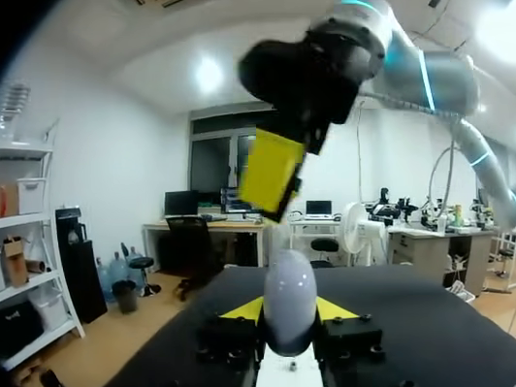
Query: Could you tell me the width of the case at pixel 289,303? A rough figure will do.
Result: Roughly 1 inch.
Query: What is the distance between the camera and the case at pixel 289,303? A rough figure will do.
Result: I'd estimate 3 inches.
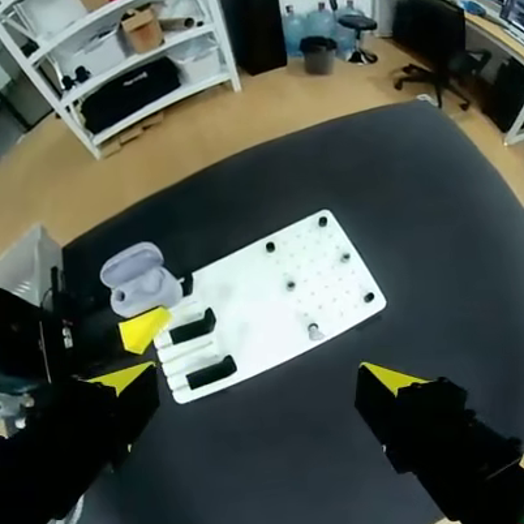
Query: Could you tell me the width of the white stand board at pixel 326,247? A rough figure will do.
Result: Roughly 6 inches.
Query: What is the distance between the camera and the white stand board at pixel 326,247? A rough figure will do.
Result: I'd estimate 14 inches.
